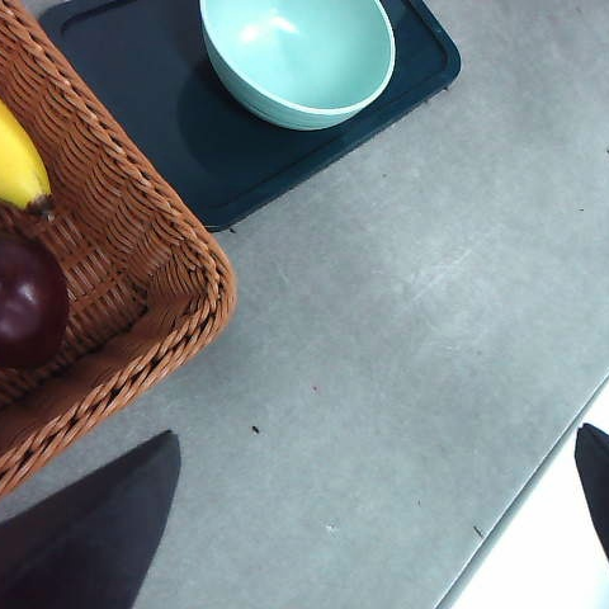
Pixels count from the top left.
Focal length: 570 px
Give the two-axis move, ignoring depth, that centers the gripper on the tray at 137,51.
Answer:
Left: 15.3 centimetres, then up: 9.3 centimetres
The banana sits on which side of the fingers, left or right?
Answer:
Left
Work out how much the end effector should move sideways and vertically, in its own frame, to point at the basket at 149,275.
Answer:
Left: 12.5 centimetres, then down: 2.3 centimetres
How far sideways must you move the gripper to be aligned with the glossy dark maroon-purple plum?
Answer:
Left: 15.4 centimetres
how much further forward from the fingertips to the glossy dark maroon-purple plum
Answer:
12.5 centimetres
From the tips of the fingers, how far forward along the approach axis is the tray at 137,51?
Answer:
29.0 centimetres
